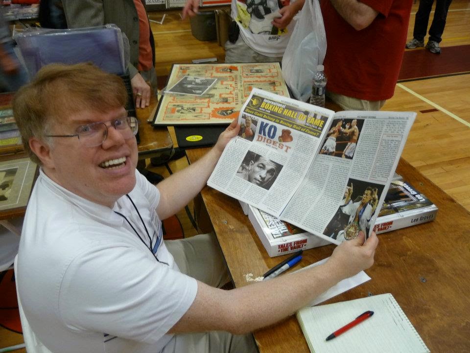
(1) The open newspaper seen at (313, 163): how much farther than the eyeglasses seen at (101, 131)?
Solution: 8.7 inches.
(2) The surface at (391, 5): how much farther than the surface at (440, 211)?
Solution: 10.3 inches.
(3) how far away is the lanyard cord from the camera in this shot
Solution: 42.9 inches.
